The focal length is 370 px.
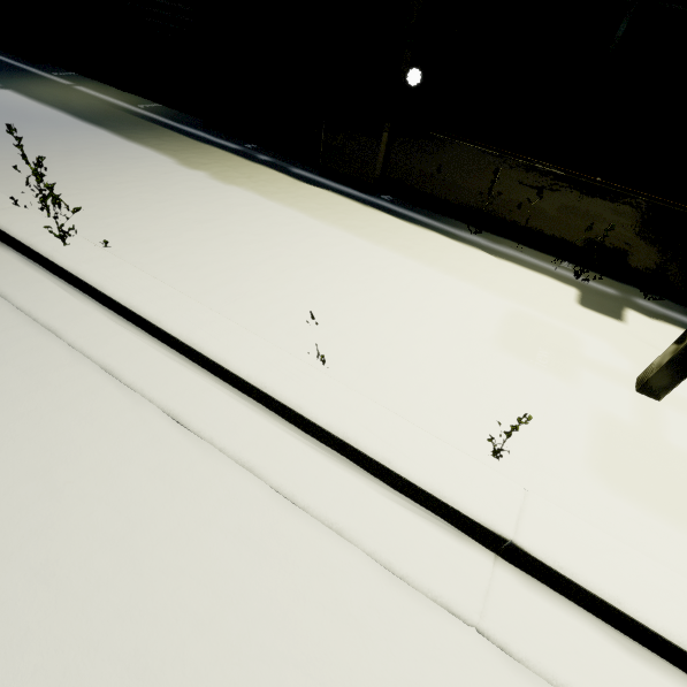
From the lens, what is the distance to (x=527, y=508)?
6.69ft

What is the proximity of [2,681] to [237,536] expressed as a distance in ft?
3.28

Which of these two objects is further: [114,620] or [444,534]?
[444,534]

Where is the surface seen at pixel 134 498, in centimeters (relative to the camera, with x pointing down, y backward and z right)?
(87, -205, -117)

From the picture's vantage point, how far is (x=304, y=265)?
11.9ft

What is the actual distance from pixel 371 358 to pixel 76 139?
5.42 meters

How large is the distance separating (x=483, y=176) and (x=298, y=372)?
3782mm

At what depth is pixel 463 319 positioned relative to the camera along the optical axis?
3.38 meters

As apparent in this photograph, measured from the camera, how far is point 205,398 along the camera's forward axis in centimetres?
253

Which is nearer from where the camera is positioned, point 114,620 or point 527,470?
point 114,620

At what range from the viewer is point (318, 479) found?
2.21 metres

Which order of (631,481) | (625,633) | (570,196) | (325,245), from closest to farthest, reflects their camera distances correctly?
(625,633), (631,481), (325,245), (570,196)

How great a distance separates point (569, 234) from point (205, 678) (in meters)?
5.26

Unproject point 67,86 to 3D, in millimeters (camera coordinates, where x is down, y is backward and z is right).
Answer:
(-4831, -7095, -5202)

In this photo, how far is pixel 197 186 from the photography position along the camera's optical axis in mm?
4624

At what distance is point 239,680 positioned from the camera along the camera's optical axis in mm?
1567

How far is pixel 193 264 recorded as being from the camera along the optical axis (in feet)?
11.1

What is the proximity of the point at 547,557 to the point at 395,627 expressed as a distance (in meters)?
0.85

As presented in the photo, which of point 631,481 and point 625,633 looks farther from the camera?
point 631,481

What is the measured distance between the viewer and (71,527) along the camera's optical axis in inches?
74.8

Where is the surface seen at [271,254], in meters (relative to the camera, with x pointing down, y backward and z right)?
(-0.88, -3.71, -0.72)

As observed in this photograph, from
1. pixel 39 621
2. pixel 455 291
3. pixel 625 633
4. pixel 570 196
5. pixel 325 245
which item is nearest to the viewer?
pixel 39 621

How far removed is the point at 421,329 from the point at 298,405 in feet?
4.45
